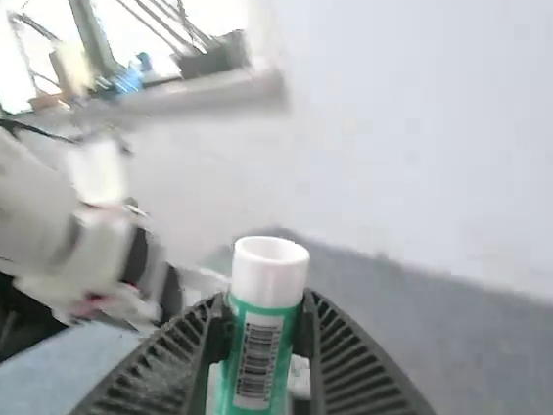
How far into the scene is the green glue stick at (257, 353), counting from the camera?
4.6 inches.
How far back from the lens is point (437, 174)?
20.8 inches.
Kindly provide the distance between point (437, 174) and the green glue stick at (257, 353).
18.3 inches.
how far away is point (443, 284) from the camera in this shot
20.8 inches.
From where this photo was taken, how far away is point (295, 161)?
28.2 inches.
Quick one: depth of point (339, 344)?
4.0 inches.
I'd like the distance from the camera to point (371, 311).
20.1 inches.
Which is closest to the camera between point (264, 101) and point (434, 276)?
Point (434, 276).
